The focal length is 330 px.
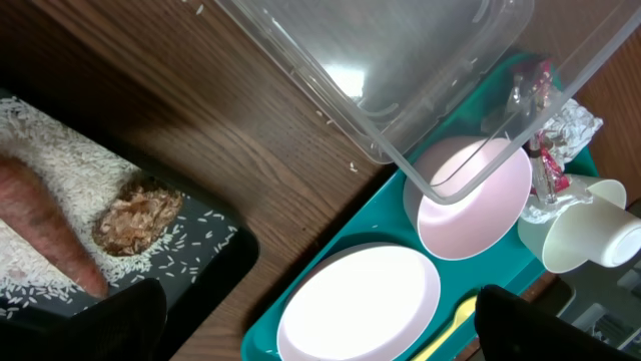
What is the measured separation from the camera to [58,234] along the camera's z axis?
0.686ft

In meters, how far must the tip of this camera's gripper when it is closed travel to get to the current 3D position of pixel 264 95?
0.177

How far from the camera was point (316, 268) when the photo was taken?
30.7cm

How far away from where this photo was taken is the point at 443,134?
284 mm

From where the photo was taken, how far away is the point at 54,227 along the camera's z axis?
0.206 m

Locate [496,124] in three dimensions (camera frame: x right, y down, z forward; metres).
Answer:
(0.148, -0.048, 0.274)

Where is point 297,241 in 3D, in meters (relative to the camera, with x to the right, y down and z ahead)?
(-0.022, 0.055, 0.301)

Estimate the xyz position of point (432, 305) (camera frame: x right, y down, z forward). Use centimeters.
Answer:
(12.7, 14.2, 37.2)

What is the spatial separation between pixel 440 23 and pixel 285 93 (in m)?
0.137

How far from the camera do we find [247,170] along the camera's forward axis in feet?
0.845

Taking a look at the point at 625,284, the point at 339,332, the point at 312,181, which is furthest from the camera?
the point at 625,284

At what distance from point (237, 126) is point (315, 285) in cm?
17.5

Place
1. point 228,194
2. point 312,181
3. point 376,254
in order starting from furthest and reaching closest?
point 376,254 → point 312,181 → point 228,194

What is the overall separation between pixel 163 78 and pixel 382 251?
0.797 ft

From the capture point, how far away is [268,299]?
31.9 centimetres

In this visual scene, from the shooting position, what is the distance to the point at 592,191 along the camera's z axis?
0.334 meters

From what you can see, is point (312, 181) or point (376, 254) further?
point (376, 254)

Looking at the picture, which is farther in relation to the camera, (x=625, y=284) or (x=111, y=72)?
(x=625, y=284)

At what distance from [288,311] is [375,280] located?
0.319 feet

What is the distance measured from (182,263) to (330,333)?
0.185 meters

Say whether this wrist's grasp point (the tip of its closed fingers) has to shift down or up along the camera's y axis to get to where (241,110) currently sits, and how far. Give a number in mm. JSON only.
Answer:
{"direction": "up", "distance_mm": 85}

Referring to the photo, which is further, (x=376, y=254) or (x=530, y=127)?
(x=376, y=254)

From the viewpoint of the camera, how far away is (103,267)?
0.814 ft

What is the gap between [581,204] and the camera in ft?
1.093

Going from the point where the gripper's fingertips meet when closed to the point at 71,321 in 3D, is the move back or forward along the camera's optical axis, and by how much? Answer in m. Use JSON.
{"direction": "back", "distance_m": 0.029}

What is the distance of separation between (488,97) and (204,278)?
0.287 metres

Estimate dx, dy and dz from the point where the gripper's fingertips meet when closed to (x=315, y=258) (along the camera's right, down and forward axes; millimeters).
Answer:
(-4, 37, 206)
